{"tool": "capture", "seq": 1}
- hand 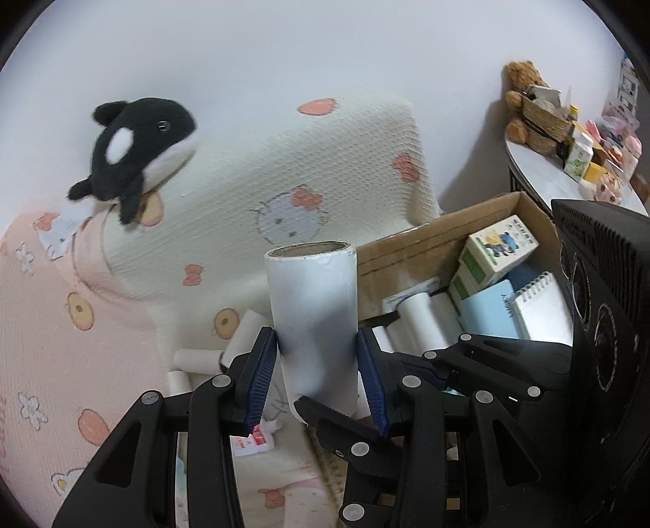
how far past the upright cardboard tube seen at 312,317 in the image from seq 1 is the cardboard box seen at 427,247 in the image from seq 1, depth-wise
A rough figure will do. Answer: 123 millimetres
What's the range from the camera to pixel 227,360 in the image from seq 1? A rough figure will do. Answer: 344 millimetres
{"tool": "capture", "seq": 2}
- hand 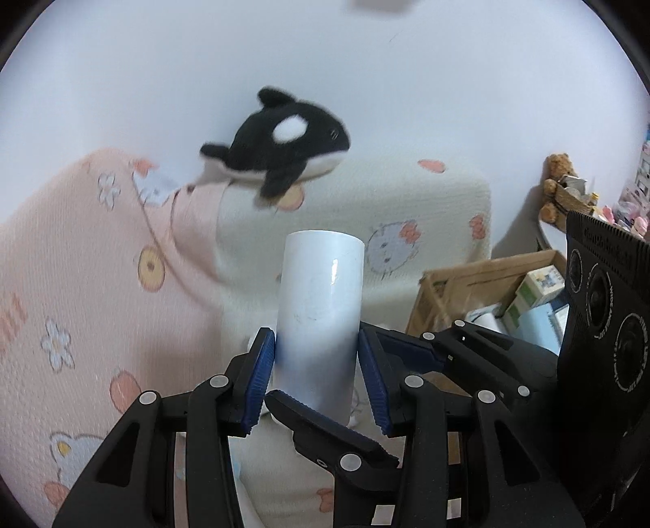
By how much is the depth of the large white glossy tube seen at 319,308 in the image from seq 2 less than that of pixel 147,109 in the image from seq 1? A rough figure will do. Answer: 79 millimetres
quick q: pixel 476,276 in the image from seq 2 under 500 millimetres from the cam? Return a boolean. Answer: true
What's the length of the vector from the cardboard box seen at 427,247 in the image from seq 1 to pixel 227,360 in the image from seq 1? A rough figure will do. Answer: 315 millimetres
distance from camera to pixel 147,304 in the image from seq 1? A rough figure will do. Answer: 386 millimetres
